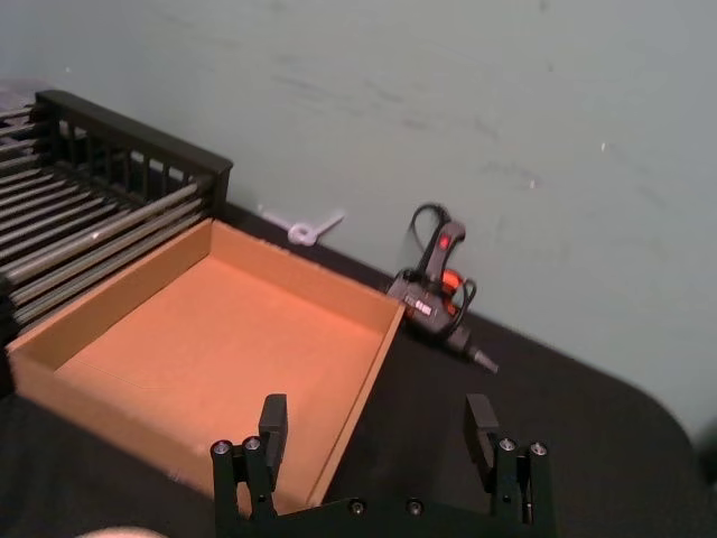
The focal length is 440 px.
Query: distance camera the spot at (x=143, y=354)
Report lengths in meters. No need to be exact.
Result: 0.31 meters
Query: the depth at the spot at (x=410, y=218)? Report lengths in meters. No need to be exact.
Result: 0.45 meters
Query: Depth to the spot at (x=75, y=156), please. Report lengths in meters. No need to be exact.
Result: 0.45 meters
